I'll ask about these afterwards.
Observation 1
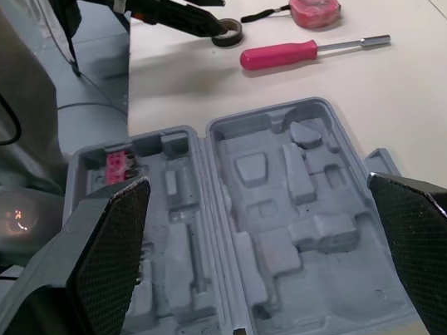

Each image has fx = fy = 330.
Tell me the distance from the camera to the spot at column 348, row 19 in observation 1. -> 0.396 meters
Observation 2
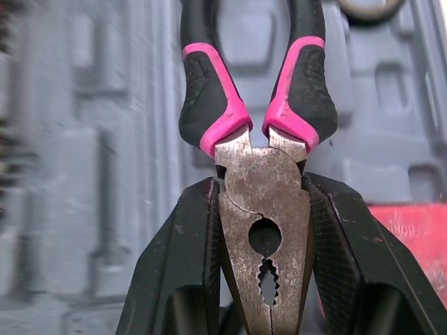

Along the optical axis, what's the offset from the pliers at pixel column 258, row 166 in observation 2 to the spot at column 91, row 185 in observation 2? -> 0.038 meters
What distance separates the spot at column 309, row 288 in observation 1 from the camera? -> 0.227 meters
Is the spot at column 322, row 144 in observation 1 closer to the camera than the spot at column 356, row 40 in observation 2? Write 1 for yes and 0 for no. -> 0
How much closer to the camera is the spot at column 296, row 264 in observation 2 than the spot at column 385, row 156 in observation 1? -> 0.173 meters
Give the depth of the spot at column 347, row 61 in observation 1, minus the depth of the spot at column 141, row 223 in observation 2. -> 0.236 meters
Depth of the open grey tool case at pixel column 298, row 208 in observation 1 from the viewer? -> 0.261 meters
